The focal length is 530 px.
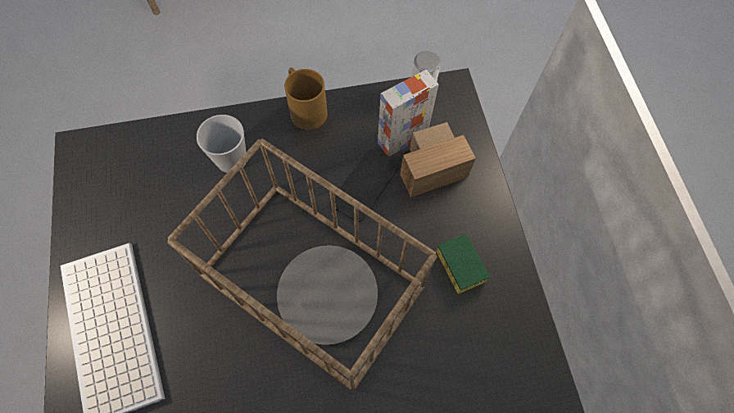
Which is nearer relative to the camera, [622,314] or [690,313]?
[690,313]

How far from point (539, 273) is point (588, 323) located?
268 millimetres

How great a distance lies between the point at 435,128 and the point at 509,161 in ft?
2.050

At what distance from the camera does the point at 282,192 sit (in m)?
1.063

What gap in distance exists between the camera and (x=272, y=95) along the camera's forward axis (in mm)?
2009

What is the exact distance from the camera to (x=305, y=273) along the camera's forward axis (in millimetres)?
1003

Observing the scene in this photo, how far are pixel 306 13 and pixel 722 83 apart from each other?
5.445 feet

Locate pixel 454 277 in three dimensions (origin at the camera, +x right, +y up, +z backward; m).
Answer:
(0.161, -0.130, -0.977)

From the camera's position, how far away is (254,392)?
92.2 cm

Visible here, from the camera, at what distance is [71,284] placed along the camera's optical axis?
98.1cm

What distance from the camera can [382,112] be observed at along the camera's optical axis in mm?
1003

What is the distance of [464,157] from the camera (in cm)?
102.0

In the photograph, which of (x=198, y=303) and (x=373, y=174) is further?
(x=373, y=174)

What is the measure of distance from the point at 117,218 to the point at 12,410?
94.0 centimetres

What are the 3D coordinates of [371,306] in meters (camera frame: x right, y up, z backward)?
(0.008, -0.184, -0.971)

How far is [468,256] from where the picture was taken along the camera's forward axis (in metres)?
0.992

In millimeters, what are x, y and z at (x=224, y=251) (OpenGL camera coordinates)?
(-274, -85, -1016)

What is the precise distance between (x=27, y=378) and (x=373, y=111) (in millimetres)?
1332

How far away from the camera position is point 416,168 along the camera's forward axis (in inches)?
39.73

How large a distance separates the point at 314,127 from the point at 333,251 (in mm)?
286
